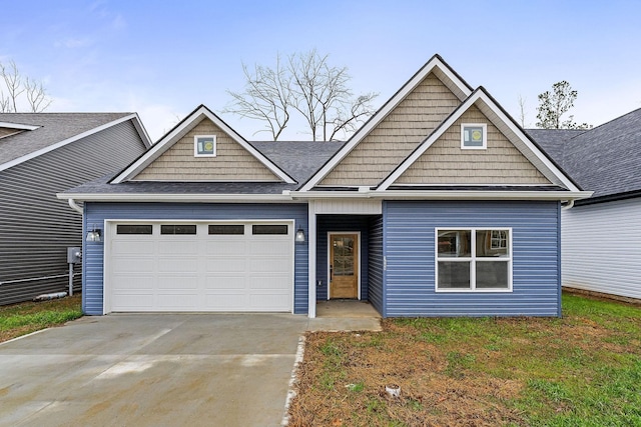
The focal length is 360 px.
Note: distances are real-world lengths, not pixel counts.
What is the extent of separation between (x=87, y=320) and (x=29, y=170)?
5.75 metres

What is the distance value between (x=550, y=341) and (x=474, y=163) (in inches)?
151

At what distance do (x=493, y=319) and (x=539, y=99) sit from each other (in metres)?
26.6

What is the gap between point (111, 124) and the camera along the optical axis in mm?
14312

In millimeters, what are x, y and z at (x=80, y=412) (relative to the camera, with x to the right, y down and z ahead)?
(-2563, 2129, 3889)

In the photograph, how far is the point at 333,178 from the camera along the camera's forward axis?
8.53 metres

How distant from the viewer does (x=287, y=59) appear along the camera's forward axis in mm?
24219

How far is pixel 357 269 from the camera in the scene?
10.4 meters

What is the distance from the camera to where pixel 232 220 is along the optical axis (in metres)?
8.64

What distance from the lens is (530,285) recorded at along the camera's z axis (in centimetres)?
799

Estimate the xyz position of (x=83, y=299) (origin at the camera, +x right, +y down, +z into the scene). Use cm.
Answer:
(-559, 203, 859)

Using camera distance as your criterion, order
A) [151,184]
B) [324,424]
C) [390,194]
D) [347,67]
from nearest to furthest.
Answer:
[324,424] < [390,194] < [151,184] < [347,67]

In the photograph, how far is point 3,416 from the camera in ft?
12.5

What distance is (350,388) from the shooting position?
172 inches

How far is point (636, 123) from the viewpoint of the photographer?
1239 centimetres

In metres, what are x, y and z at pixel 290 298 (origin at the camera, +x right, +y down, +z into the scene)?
(-0.71, 2.04, 8.73)

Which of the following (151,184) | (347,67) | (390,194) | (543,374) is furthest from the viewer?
(347,67)

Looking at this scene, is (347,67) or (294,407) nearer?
(294,407)

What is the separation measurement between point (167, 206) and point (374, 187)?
4.90m

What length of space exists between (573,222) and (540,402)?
10.2m

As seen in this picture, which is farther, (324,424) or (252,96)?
(252,96)

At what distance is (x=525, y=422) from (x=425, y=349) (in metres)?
2.29

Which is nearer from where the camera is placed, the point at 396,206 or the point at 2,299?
the point at 396,206
